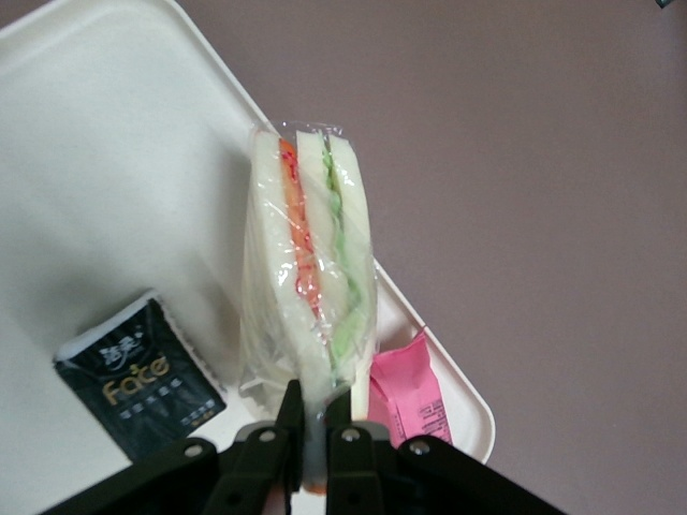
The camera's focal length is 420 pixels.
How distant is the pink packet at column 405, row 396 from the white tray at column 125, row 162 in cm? Around 20.9 cm.
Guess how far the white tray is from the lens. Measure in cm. Around 22.5 cm.
